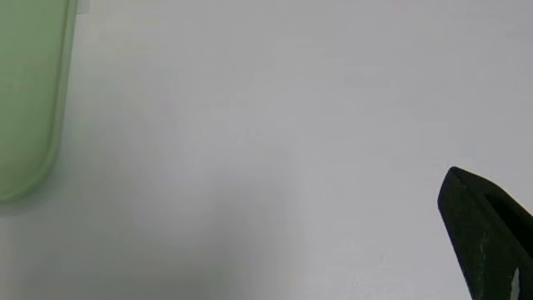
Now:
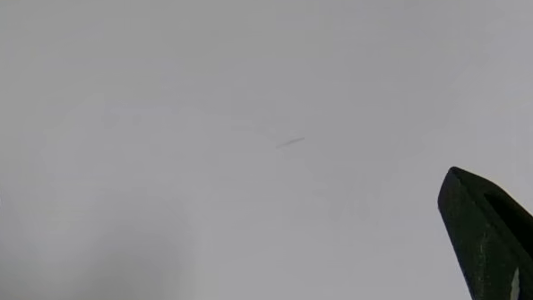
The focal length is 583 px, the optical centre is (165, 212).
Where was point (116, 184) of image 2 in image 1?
[261, 259]
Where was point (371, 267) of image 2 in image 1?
out of view
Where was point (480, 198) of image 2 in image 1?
on the gripper
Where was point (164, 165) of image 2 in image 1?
[316, 231]
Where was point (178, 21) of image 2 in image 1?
[328, 45]
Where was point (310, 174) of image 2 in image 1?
hidden
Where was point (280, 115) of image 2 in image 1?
[460, 156]
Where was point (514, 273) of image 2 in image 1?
on the gripper
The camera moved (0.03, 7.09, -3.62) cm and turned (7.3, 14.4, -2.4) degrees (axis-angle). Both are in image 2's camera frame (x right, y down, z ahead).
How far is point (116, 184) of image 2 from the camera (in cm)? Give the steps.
Same point in image 1: (261, 259)
Lens distortion: small
With the camera's turn undone = (261, 259) rotated by (-7.3, -14.4, 2.4) degrees = (110, 335)
Shift in y = 335 - 184 = 151 px
Pixels from centre = 335 - 212 = 123 px
Depth = (focal length · move down - pixels from centre · move ahead) / shift = (583 · 7.09 - 123 · (-3.62)) / 151 = (4133.47 - (-445.26)) / 151 = 4578.73 / 151 = 30.3 cm
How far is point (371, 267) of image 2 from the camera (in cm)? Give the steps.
Same point in image 1: out of view, so can't triangulate
Depth by eye ≈ 31.4 cm
